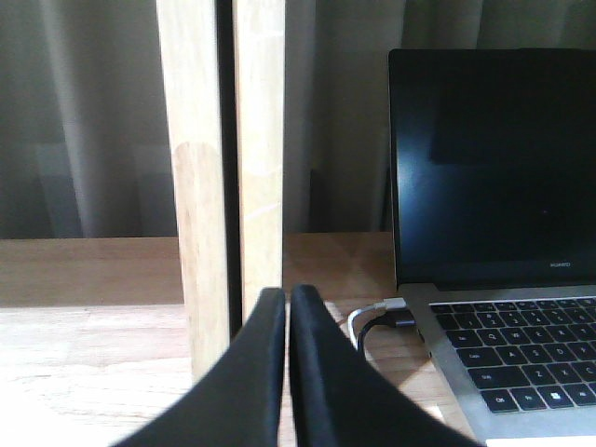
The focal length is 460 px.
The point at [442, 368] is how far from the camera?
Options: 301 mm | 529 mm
301 mm
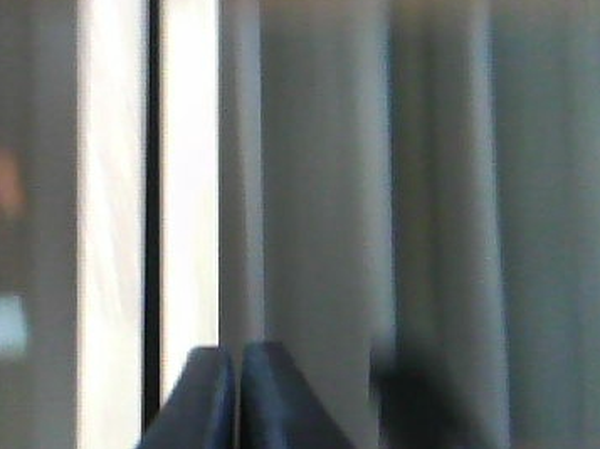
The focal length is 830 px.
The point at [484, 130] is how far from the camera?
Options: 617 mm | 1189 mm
617 mm
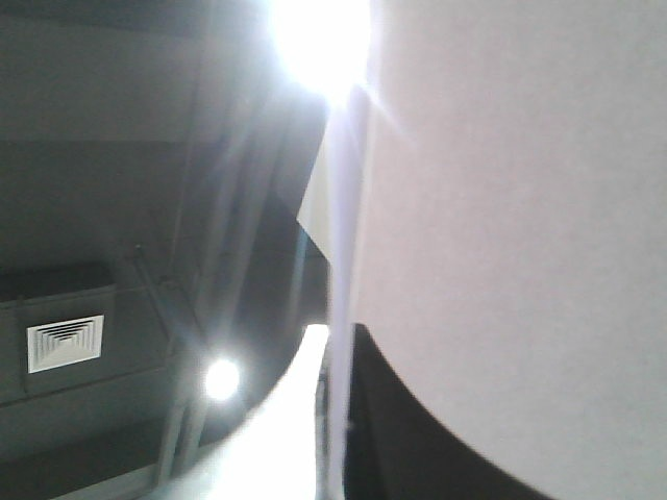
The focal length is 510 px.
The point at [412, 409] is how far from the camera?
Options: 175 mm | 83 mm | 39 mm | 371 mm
83 mm
